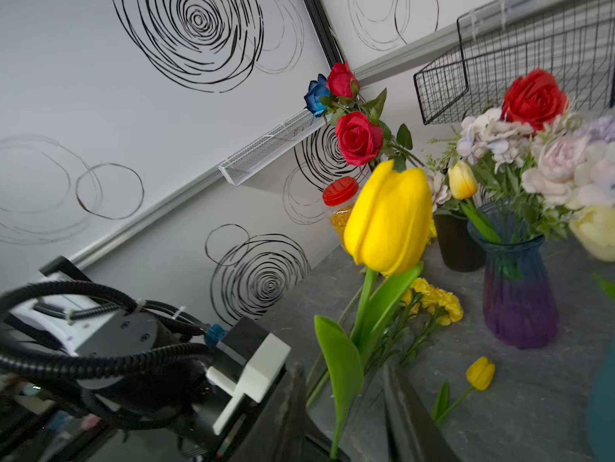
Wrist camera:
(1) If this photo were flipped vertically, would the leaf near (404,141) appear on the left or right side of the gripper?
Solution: right
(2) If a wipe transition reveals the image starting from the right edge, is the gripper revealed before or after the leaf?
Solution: after
